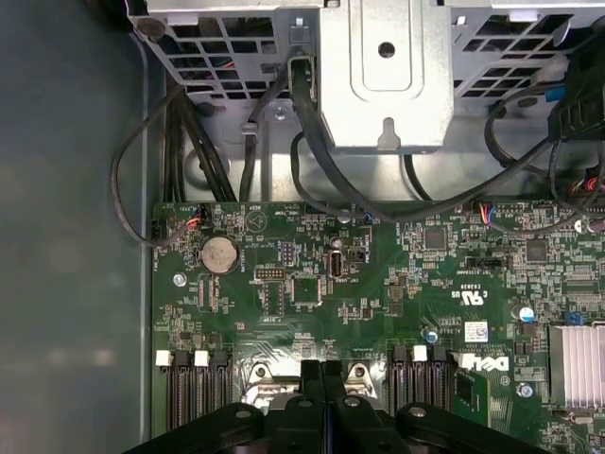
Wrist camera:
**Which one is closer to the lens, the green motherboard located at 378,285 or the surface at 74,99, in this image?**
surface at 74,99

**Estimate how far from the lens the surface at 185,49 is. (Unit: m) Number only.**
0.168

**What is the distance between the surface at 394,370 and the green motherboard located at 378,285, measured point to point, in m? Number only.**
0.048

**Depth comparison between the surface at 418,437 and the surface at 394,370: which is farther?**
surface at 394,370

